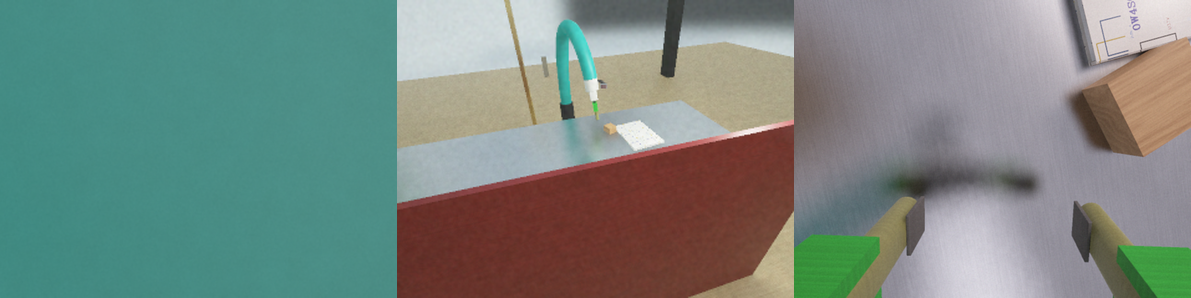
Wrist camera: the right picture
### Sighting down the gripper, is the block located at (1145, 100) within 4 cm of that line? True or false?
False.

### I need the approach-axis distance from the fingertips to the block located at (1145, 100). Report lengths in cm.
That'd be 2.8 cm.

